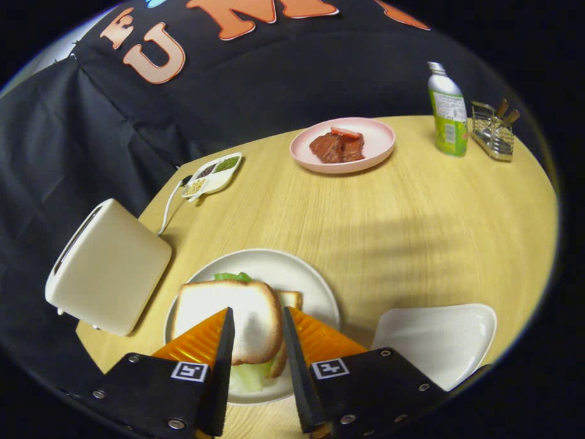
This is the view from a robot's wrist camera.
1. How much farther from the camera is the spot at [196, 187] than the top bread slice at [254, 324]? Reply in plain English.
The additional distance from the camera to the spot at [196, 187], beyond the top bread slice at [254, 324], is 12.3 inches.
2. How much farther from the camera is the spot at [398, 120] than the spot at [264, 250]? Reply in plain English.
The additional distance from the camera to the spot at [398, 120], beyond the spot at [264, 250], is 6.2 inches.
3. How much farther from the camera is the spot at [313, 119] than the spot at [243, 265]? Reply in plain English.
The additional distance from the camera to the spot at [313, 119], beyond the spot at [243, 265], is 12.8 inches.
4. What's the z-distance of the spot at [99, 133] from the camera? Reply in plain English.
Seen from the camera, the spot at [99, 133] lies at a depth of 23.0 inches.
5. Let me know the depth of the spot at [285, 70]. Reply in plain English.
The spot at [285, 70] has a depth from the camera of 17.3 inches.
